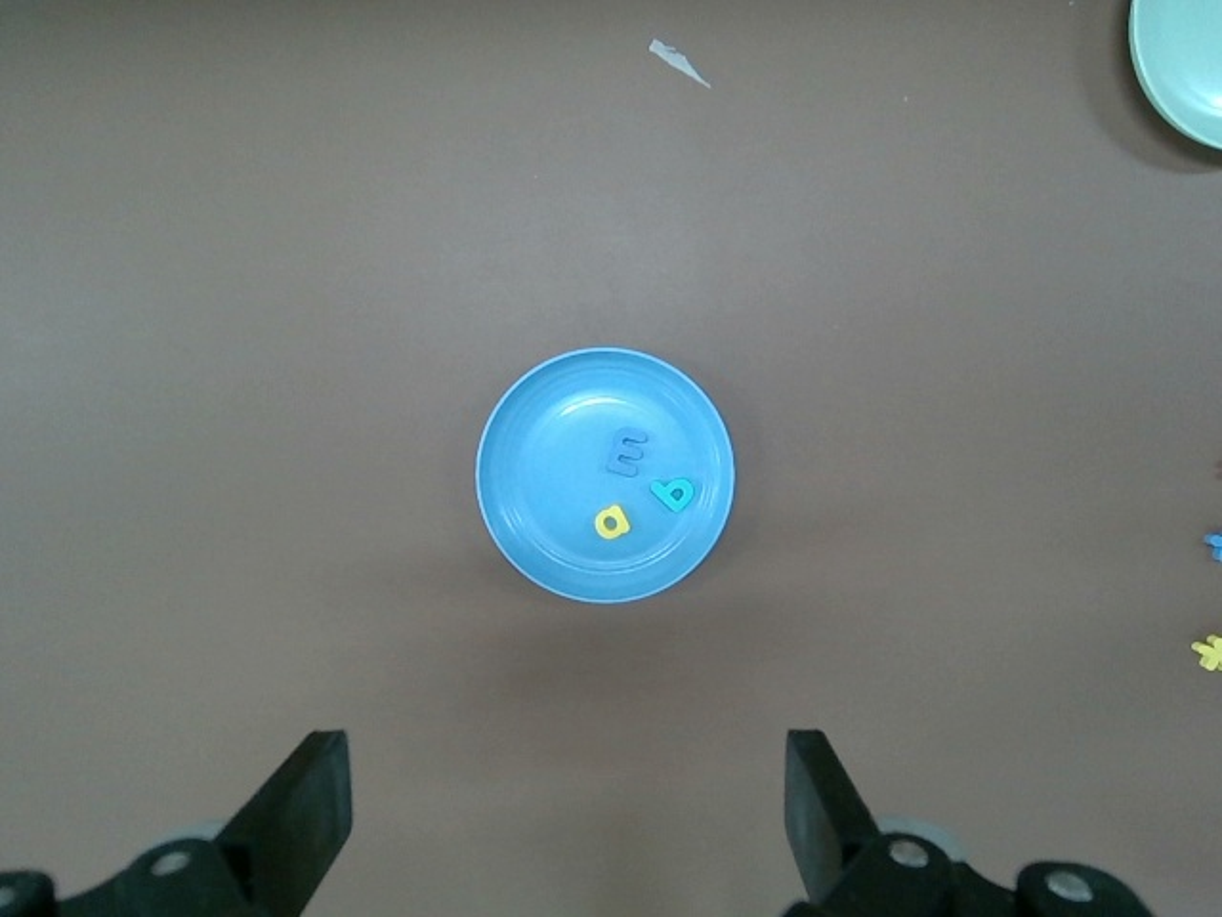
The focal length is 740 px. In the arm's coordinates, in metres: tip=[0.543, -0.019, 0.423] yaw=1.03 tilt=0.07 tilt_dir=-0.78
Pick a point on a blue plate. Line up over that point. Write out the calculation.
Blue plate: pixel (604, 463)
Going straight down, the gripper lands at: (612, 464)
Offset right in the image ≈ -0.006 m
Offset up in the image ≈ 0.001 m
Image right, in the arm's axes = (cos(yaw), sin(yaw)) = (cos(1.03), sin(1.03)) = (0.515, 0.857)
Image up, in the arm's axes = (-sin(yaw), cos(yaw)) = (-0.857, 0.515)
Move = offset right × image right + offset up × image up = -0.006 × (0.515, 0.857) + 0.001 × (-0.857, 0.515) = (-0.004, -0.005) m
New position = tip + move = (0.543, -0.019) + (-0.004, -0.005) = (0.539, -0.024) m
Distance to move = √((-0.004)² + (-0.005)²) = 0.006 m
Lined up before moving (within 0.02 m)? 0.006 < 0.02, so yes
